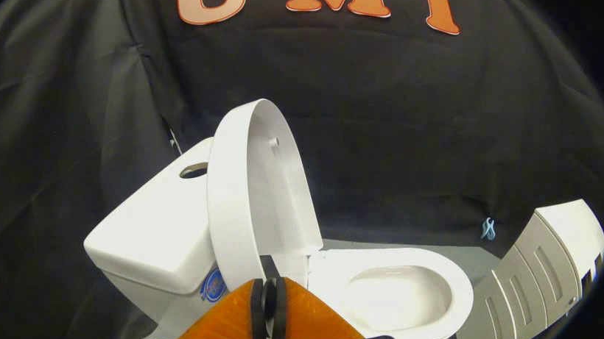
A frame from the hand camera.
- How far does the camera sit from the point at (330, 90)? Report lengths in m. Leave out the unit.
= 0.886
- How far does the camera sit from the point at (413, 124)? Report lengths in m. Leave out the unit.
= 0.904
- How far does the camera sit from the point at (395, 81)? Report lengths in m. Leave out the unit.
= 0.832
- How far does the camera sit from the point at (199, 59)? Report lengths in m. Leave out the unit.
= 0.867
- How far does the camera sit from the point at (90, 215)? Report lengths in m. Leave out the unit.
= 0.656
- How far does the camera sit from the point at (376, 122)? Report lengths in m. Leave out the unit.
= 0.925
